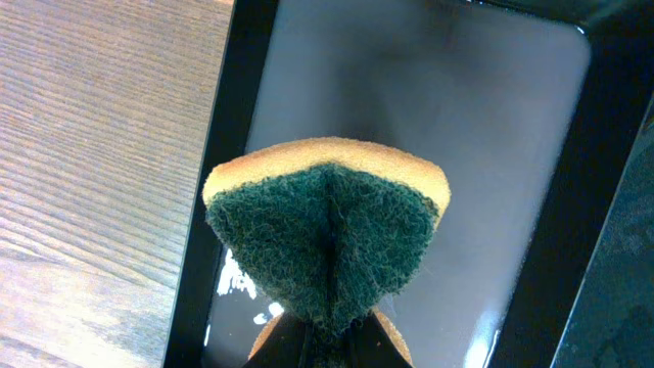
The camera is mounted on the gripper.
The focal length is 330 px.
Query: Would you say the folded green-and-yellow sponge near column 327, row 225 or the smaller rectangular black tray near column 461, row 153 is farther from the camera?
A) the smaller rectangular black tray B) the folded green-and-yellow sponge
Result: A)
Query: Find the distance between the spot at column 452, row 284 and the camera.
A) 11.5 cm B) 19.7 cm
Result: B)
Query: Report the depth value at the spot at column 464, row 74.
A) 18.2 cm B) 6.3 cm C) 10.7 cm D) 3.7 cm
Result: A)
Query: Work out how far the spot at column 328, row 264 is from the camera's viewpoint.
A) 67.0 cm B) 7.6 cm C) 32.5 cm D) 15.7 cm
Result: B)
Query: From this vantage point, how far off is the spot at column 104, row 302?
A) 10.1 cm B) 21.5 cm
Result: B)
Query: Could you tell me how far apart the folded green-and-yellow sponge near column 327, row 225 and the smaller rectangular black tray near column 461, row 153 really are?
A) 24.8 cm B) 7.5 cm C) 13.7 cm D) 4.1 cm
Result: C)
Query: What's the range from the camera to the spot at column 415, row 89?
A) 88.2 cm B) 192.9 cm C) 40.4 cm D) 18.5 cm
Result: D)
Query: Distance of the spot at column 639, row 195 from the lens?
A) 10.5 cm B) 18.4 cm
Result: B)
